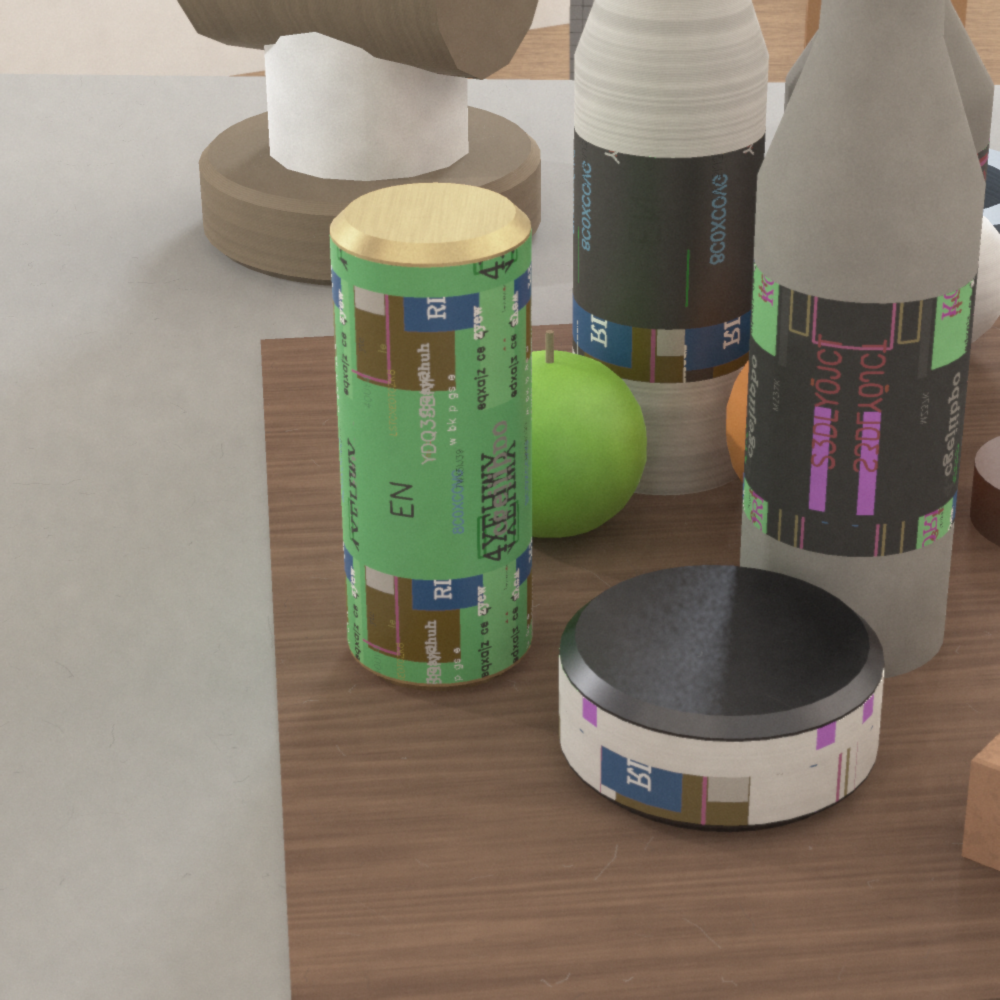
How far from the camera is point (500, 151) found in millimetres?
958

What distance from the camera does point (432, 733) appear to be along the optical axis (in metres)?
0.64

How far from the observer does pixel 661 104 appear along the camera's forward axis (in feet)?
2.29

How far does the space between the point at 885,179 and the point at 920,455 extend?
80 mm

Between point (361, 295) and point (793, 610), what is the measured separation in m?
0.14

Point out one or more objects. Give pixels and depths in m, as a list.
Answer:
- can [720,697]: 0.585 m

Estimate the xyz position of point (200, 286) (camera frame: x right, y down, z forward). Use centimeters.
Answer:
(-11.8, -8.4, 92.3)

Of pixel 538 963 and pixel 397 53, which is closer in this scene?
pixel 538 963

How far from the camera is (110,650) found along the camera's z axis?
26.66 inches

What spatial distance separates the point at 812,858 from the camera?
1.916 feet

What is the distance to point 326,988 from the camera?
1.775ft

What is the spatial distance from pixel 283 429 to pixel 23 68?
3.24 meters

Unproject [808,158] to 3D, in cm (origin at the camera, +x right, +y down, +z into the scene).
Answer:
(7.9, -8.8, 60.0)

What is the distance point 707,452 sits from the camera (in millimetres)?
756

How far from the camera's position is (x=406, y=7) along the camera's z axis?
871 mm

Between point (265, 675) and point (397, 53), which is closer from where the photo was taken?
point (265, 675)

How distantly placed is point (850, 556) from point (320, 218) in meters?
0.34

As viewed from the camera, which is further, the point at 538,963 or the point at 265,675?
the point at 265,675
